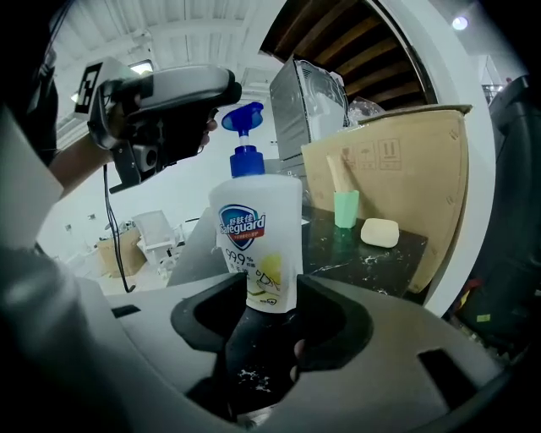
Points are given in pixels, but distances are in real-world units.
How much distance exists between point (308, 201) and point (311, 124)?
0.59m

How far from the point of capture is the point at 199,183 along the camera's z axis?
2.18 metres

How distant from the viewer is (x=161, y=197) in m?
1.94

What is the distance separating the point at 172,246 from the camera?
143.2cm

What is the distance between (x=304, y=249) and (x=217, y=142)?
263.6 cm

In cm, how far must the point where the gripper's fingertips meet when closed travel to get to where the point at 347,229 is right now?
27.5

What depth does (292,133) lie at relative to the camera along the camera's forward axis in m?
0.93

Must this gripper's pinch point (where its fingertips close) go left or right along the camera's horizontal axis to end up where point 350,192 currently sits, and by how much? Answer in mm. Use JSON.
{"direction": "right", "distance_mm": 199}

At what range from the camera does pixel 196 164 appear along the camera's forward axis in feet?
6.90

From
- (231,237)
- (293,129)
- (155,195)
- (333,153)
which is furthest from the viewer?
(155,195)

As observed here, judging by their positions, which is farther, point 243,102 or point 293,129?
point 243,102

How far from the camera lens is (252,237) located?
0.09 metres

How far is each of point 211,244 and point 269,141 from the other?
9.124 ft

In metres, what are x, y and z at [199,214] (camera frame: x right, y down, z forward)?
(-1.372, 0.042, 2.263)

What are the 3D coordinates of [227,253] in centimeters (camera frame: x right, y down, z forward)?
(-3.9, 3.7, 10.8)

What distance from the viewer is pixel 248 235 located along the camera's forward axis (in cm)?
9.4

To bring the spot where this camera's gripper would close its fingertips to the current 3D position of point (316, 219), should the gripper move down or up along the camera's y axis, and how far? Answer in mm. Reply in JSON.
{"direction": "up", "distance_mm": 29}

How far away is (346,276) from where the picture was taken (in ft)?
0.52

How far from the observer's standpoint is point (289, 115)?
0.89 meters

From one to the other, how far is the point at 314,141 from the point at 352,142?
0.16 meters

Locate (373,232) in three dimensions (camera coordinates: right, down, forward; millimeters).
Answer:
(210, 41, 222)

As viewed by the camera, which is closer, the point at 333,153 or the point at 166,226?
the point at 333,153

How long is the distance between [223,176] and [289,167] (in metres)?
1.66

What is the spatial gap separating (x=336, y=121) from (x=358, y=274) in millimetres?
1065

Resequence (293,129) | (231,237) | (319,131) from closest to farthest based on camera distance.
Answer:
(231,237) → (319,131) → (293,129)

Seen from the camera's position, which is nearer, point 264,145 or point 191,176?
point 191,176

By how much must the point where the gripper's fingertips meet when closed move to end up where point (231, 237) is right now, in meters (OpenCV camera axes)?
(-0.030, -0.030, 0.005)
